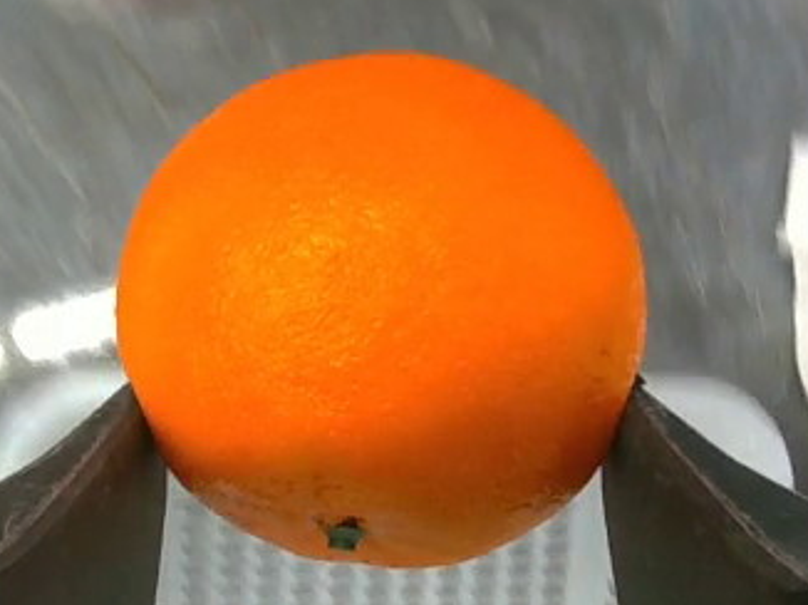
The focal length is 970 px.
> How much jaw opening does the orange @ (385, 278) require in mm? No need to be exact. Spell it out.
seventy-one millimetres
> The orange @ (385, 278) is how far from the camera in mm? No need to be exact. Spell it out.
one hundred fourteen millimetres
